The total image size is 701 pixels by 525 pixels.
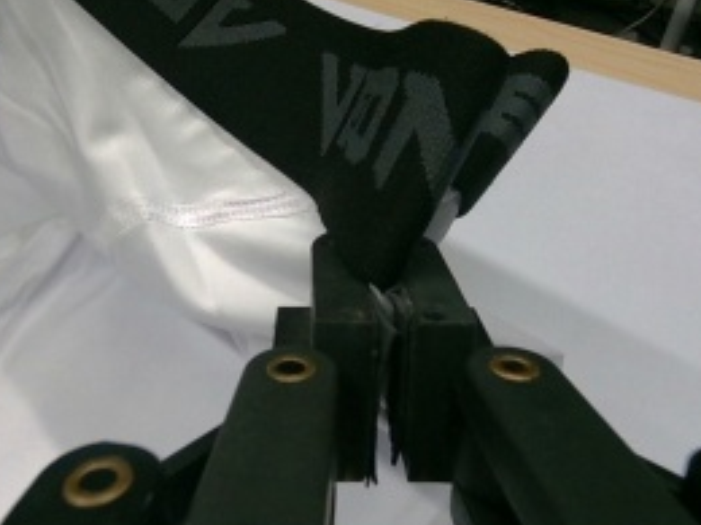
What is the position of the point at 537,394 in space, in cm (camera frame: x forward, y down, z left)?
(6.7, 1.5, -2.1)

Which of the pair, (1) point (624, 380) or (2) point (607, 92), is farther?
(2) point (607, 92)

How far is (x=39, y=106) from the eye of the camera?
140mm

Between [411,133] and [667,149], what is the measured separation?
0.250m

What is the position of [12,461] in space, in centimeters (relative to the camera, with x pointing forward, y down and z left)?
(18.3, 6.4, 10.8)

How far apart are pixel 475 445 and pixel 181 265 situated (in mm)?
71

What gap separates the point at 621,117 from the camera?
0.308 meters

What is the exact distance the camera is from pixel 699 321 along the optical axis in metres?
0.220

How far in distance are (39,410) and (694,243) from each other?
10.16 inches

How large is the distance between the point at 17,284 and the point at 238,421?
21.4 centimetres

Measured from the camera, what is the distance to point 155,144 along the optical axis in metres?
0.127

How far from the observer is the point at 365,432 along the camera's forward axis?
0.079 metres

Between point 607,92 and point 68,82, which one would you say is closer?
point 68,82

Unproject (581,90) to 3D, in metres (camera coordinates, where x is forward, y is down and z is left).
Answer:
(0.328, -0.096, -0.128)

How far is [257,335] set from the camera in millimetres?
120

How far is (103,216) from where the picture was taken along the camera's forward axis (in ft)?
0.437

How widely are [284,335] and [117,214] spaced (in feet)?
0.212

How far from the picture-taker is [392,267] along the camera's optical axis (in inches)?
3.58

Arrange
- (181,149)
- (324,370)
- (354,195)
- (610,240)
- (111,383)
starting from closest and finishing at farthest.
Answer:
(324,370) < (354,195) < (181,149) < (111,383) < (610,240)

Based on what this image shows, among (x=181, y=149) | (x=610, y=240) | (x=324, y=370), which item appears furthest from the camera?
(x=610, y=240)

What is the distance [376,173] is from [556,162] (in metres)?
0.216

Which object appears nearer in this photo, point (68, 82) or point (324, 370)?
point (324, 370)

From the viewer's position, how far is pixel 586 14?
5.655 feet
